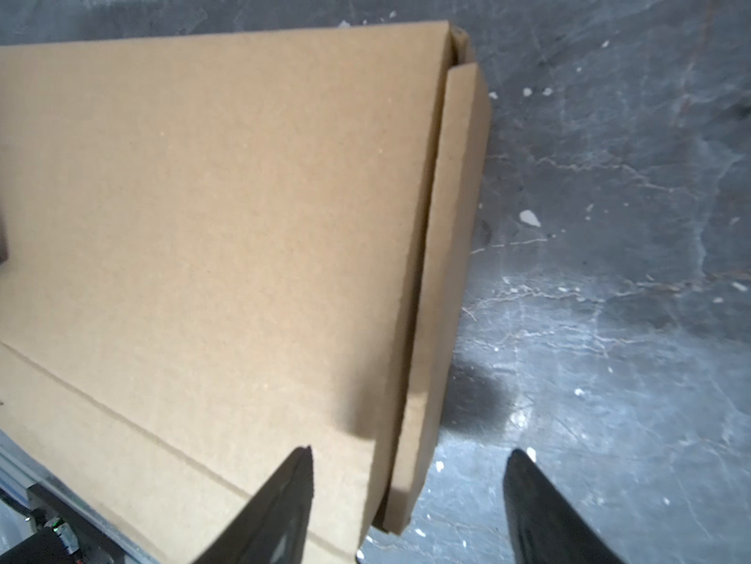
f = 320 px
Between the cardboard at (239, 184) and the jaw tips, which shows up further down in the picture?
the jaw tips

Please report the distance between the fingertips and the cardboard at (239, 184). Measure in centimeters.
10.7 cm

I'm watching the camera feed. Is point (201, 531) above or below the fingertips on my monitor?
below

